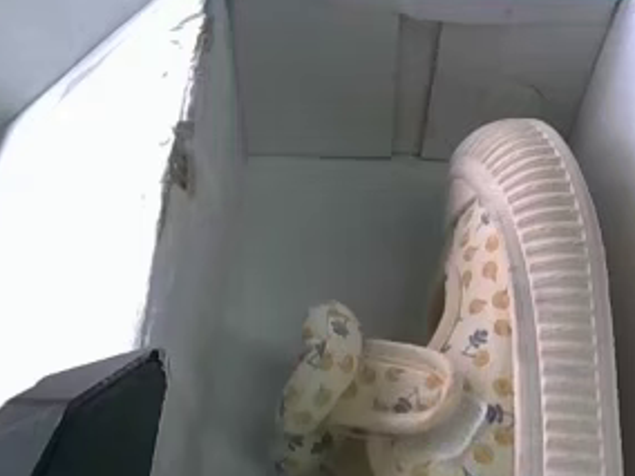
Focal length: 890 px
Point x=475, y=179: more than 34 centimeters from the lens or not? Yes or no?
No.

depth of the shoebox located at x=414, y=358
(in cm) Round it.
Looks like 20 centimeters.

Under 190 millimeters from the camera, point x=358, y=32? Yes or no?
No.

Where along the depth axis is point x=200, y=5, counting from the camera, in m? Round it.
Looks like 0.22 meters.

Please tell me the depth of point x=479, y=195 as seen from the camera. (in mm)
Its depth is about 211 millimeters.

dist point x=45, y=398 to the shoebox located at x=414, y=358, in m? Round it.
About 0.13 meters apart.

